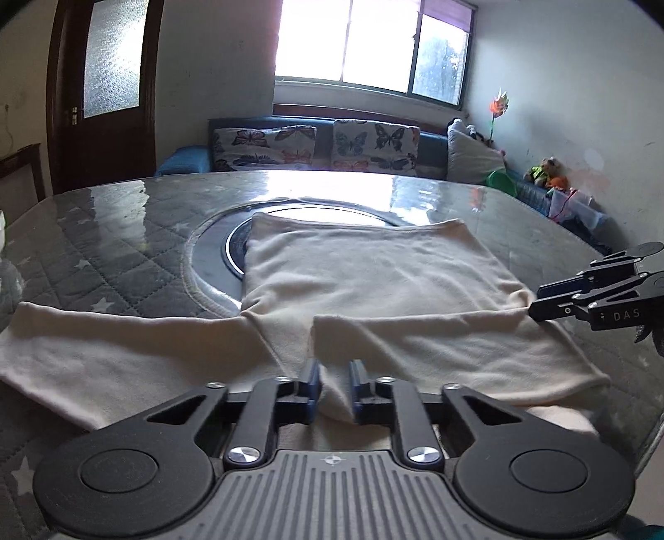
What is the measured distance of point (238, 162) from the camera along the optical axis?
1532 millimetres

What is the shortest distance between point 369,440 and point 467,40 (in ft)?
11.960

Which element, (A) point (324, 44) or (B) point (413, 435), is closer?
(B) point (413, 435)

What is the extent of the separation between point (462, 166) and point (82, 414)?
235.5cm

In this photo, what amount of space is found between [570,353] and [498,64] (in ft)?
10.382

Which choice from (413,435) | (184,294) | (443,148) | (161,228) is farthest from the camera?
(443,148)

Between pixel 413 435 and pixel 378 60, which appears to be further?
pixel 378 60

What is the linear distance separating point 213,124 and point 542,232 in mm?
1773

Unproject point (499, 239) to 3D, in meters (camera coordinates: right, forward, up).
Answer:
(0.251, 0.421, 0.080)

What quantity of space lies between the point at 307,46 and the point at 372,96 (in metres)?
0.745

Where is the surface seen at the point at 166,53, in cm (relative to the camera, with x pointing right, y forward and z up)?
(-102.2, 124.5, 144.8)

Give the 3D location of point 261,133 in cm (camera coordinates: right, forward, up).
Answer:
(-41.4, 155.8, 89.2)

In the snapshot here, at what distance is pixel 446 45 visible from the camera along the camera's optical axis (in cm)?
225.2

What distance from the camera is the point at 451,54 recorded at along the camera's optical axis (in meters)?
2.328

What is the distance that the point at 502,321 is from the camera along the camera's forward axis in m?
0.224

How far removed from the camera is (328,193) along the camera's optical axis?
19.27 inches

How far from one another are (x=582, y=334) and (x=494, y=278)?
119 mm

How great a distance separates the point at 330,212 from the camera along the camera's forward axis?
1.355ft

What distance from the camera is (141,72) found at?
133.6 cm

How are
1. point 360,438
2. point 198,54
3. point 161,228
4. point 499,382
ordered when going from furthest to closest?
point 198,54, point 161,228, point 499,382, point 360,438

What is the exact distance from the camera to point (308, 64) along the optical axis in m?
2.134

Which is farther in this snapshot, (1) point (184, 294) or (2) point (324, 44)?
(2) point (324, 44)

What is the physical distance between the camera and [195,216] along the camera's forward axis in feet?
1.182
